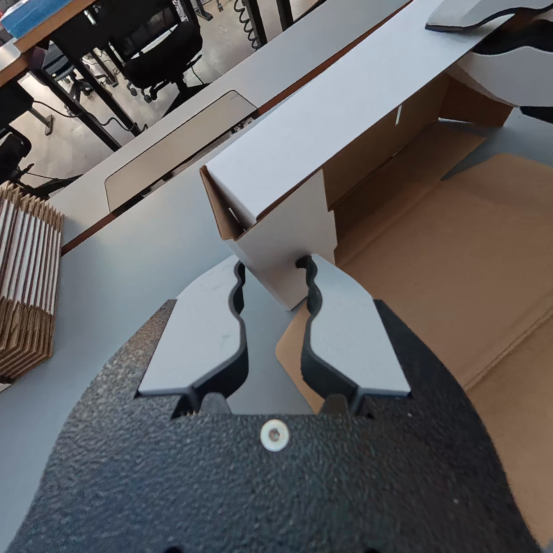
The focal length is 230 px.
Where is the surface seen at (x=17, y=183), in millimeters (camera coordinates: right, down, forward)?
(-1826, -658, 1633)

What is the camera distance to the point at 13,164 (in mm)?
1528

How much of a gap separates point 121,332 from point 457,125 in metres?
0.37

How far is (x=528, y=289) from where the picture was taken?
0.462ft

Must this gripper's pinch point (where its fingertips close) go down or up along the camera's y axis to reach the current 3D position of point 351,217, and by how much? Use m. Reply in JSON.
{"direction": "up", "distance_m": 0.041}

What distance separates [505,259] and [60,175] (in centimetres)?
323.0

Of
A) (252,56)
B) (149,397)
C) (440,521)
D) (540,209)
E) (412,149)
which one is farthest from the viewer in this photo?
(252,56)

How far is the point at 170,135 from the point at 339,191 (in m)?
0.32

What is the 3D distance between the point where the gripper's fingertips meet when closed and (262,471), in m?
0.11

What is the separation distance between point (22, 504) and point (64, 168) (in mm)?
3117

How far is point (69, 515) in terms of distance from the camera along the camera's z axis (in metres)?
0.04

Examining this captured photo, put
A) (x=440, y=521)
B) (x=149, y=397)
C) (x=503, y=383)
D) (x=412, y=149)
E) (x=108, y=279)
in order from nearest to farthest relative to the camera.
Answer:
(x=440, y=521), (x=149, y=397), (x=503, y=383), (x=412, y=149), (x=108, y=279)

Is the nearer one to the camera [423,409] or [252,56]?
[423,409]

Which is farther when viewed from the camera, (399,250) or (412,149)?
(412,149)

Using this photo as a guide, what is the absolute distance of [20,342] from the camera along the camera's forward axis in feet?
0.73

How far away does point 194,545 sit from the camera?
0.04 meters

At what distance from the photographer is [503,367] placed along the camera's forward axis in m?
0.13

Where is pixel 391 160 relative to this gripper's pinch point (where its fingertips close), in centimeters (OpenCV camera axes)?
(10.6, -9.6, 7.0)

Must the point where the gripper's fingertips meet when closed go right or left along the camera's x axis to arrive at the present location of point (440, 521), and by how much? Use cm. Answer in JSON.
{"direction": "right", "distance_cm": 2.7}

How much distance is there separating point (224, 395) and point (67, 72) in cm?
404.1

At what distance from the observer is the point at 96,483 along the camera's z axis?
43mm

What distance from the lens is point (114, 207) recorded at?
333mm

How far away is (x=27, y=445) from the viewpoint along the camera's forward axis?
0.21m

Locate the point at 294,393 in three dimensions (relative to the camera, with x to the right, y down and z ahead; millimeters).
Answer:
(12, 79, 158)

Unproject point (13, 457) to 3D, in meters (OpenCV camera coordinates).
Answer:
(-0.233, 0.161, 0.206)

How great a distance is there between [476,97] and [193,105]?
0.39 metres

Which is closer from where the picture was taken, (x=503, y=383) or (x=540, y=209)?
(x=503, y=383)
